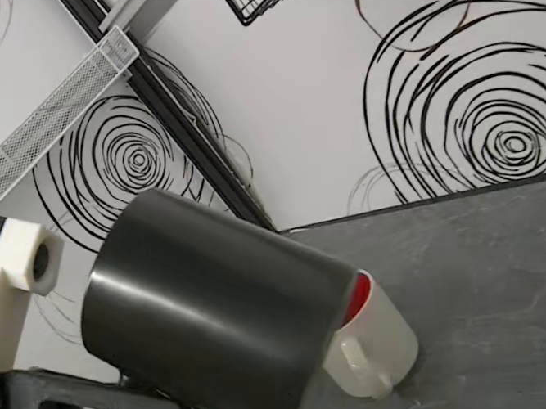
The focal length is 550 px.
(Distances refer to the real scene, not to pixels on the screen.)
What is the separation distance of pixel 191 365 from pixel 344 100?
1.966ft

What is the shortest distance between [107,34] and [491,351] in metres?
0.623

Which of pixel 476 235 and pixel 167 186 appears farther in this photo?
pixel 167 186

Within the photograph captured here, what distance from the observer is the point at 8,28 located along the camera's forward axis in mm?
793

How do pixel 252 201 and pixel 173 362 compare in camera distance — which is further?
pixel 252 201

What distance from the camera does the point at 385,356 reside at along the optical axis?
50.3 cm

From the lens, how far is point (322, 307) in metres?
0.217

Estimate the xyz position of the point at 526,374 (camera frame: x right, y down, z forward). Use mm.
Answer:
(184, 122, 452)

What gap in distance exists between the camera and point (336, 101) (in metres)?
0.782

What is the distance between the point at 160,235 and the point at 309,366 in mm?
77

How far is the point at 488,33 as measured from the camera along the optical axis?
0.629 meters

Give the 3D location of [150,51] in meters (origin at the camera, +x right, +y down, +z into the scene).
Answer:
(-0.211, -0.233, 0.919)

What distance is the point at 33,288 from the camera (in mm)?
252

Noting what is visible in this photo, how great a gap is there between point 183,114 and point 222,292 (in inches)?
29.58

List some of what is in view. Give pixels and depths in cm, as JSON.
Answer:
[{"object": "mug", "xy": [214, 329], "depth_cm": 21.3}]

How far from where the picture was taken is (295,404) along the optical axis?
21.1cm

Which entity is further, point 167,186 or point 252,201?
point 252,201

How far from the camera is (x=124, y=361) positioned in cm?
22.3
